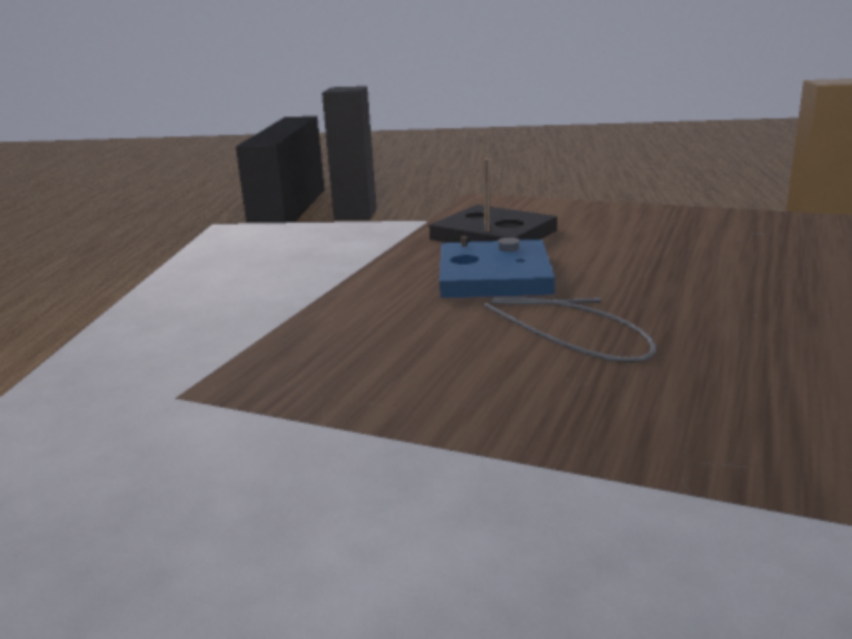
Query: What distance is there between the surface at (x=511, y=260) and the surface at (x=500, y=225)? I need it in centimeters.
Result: 10.2 centimetres
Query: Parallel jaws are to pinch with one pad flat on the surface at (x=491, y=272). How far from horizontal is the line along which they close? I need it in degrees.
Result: 89°
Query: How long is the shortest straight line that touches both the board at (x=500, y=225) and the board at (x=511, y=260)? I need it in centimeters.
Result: 0.5 centimetres
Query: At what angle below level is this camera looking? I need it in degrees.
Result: 23°
